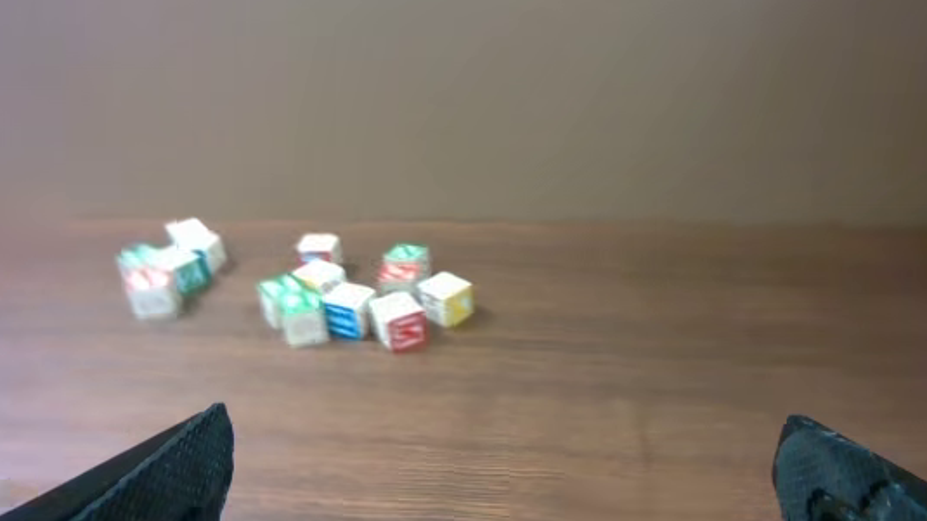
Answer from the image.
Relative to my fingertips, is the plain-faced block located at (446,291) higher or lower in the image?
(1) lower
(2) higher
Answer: 2
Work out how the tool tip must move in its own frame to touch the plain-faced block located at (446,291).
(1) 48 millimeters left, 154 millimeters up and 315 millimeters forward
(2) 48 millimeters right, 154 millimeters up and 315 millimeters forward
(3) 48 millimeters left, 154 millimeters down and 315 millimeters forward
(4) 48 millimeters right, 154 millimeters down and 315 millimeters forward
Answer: 3
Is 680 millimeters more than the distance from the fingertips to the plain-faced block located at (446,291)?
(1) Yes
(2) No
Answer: 1
